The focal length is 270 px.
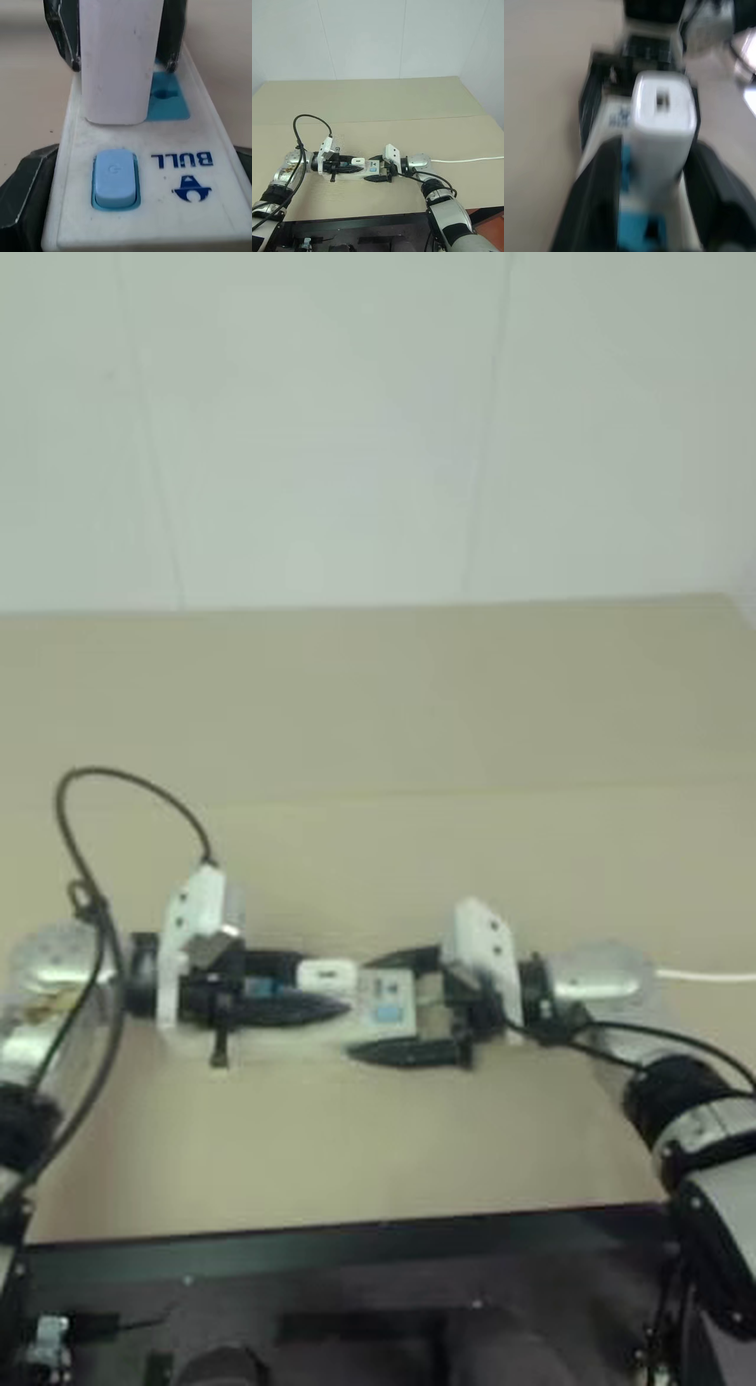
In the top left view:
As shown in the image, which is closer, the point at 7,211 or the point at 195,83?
the point at 7,211

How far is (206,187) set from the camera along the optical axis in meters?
0.074

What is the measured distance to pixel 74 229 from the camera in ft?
0.209

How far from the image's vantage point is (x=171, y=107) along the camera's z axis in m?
0.100

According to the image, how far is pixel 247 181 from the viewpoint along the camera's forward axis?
7.5 cm

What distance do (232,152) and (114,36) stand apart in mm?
50

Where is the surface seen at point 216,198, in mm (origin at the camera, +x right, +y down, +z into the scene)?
(24, 19, 71)

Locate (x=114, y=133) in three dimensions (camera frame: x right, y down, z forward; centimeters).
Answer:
(-0.4, 0.2, 8.9)

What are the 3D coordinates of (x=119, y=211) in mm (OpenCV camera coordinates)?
(-2, 22, 69)

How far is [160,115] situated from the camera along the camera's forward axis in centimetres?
9.6

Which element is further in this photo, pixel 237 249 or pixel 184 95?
pixel 184 95

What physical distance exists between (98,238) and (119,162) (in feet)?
0.071

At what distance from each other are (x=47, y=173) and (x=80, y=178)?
11 mm

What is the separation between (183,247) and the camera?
6.4 cm

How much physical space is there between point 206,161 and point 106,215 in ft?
0.112

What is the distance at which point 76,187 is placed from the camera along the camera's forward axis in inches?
2.86

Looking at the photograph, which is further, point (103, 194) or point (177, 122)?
point (177, 122)

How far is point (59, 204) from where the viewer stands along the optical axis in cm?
6.9

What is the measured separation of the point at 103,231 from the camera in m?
0.064
